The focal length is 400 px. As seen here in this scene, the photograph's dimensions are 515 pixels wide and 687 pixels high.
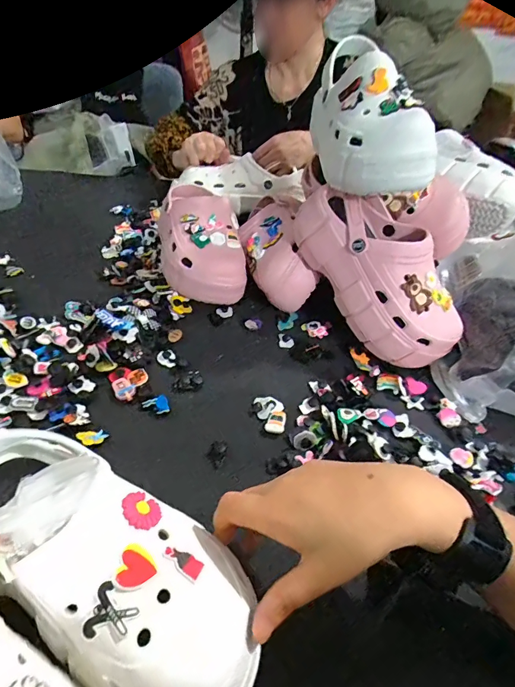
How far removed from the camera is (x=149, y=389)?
46.2 cm

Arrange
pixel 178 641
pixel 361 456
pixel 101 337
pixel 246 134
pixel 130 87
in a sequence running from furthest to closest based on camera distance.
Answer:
pixel 130 87 > pixel 246 134 > pixel 101 337 > pixel 361 456 > pixel 178 641

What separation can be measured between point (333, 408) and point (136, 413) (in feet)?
0.723

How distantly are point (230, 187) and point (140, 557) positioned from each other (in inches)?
25.97

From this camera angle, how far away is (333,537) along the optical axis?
0.246 m

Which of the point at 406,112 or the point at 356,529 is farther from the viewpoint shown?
the point at 406,112

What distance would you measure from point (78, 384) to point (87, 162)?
1.146m

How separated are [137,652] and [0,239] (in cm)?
67.6

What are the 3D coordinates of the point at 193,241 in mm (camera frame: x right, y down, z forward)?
(-88, -140, 552)

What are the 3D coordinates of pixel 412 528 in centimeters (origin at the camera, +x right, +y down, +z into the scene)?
(9.3, 11.1, 24.1)

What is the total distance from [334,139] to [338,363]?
0.886 ft

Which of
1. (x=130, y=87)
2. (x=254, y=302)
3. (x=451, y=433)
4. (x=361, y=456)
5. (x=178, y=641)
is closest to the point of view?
(x=178, y=641)

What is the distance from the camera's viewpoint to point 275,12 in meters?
0.836

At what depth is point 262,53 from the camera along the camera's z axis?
0.918 m

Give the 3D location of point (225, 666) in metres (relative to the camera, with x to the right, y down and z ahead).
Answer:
(-0.019, 0.188, 0.234)

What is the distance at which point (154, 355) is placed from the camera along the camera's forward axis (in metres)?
0.506

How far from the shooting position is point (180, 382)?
477 mm

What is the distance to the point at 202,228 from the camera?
1.851ft

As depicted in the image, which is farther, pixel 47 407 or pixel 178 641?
pixel 47 407

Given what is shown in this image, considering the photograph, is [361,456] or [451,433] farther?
[451,433]

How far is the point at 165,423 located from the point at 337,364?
23.4 centimetres

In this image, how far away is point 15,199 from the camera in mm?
751

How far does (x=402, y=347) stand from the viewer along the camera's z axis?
0.488m
